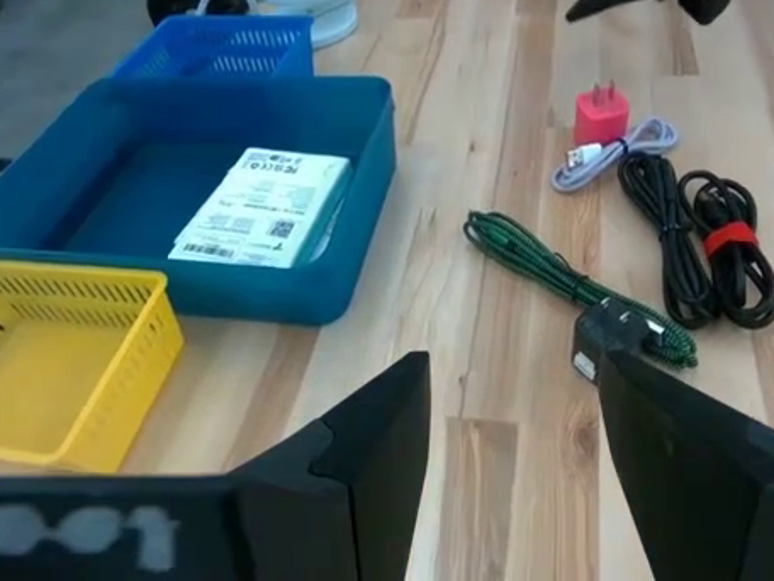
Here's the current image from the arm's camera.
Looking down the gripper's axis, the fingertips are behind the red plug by three hundred twenty-four millimetres.
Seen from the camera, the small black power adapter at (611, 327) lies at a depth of two hundred eighty-nine millimetres.
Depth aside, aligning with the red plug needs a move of eighty-five millimetres to the right and twenty-three millimetres up.
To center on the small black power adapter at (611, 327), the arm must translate right.
